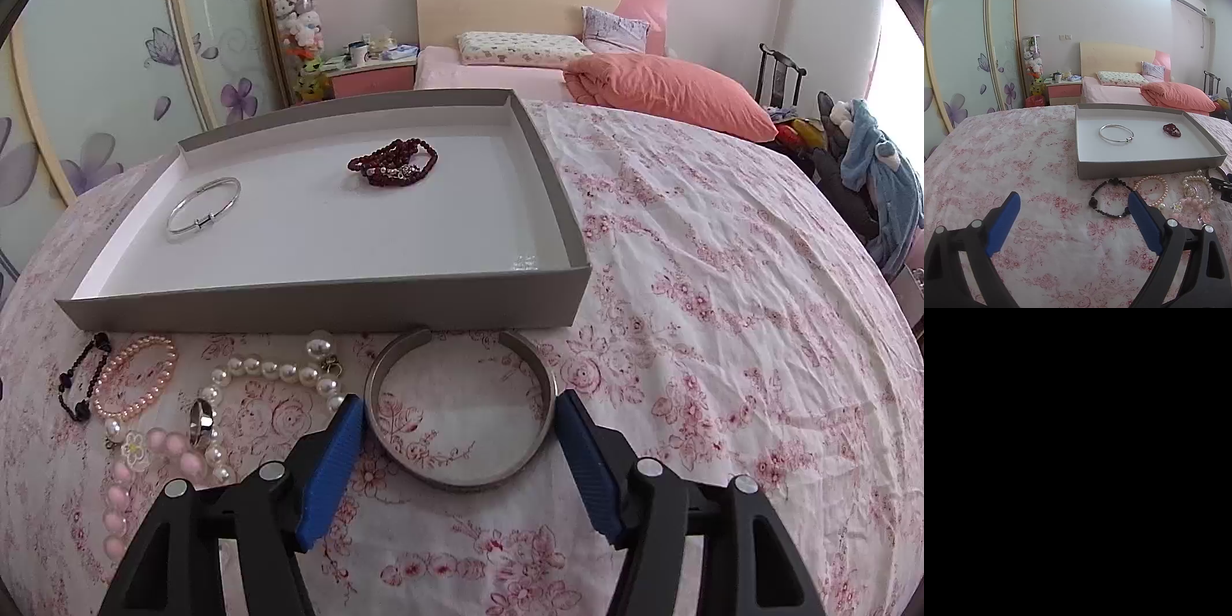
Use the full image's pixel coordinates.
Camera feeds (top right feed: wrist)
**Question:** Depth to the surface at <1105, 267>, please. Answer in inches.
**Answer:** 4.6

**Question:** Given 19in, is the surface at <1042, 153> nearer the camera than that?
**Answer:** yes

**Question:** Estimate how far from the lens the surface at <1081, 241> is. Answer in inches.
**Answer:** 5.6

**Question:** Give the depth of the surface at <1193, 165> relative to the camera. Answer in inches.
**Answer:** 7.9

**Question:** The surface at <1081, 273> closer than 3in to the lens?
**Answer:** no

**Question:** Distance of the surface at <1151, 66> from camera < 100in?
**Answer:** yes

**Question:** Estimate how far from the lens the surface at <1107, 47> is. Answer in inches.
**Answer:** 65.9

